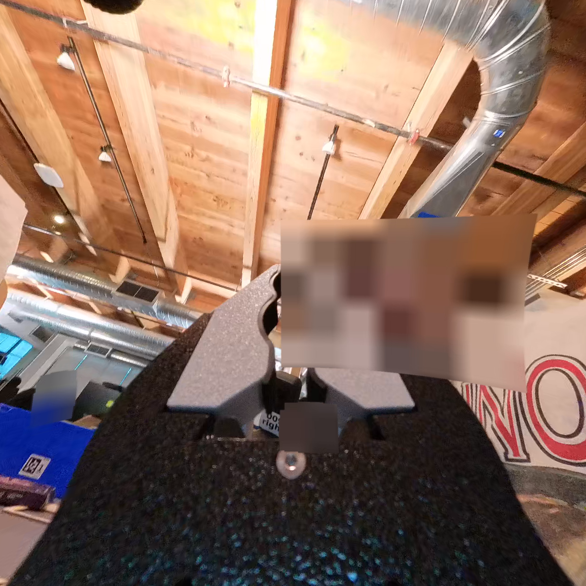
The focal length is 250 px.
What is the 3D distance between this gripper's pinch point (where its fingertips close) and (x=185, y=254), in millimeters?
4327

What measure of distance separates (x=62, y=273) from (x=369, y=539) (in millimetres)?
5558

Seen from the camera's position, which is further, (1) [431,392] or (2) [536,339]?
(2) [536,339]

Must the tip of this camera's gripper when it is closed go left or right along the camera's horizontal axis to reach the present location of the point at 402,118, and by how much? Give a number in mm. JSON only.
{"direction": "right", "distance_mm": 912}

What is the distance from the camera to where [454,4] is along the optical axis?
1071 mm

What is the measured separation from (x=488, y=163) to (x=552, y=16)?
3.217 ft

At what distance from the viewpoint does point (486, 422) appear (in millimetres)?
263

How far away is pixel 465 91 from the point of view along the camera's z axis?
1.833 m

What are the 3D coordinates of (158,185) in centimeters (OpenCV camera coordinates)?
(-157.5, -125.4, 287.3)

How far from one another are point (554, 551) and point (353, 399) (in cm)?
24.7

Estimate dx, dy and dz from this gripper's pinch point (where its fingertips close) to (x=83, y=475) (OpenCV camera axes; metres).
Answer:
(-0.044, 0.052, -0.101)

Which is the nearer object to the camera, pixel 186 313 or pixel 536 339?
pixel 536 339

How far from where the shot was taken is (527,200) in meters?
2.150

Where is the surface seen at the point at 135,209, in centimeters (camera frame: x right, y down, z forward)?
(-229.3, -120.8, 357.0)

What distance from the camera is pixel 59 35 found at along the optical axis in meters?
2.192

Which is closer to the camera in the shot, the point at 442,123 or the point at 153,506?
the point at 153,506

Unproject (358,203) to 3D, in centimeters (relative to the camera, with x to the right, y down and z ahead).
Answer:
(71.4, -98.1, 269.3)

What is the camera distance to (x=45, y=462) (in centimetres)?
44.7

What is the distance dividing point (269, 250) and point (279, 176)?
1108 millimetres

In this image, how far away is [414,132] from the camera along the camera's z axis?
1.679 metres

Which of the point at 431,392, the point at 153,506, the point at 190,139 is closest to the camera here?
the point at 153,506

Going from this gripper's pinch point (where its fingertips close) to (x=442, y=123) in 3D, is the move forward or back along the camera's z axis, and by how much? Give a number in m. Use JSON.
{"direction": "forward", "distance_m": 1.850}

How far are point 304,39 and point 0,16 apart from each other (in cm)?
267.7

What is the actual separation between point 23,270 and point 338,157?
17.086ft

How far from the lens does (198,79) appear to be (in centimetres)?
216.3

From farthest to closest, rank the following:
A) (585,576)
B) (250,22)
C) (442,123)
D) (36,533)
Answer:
(442,123)
(250,22)
(36,533)
(585,576)

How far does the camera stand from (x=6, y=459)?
1.465 feet
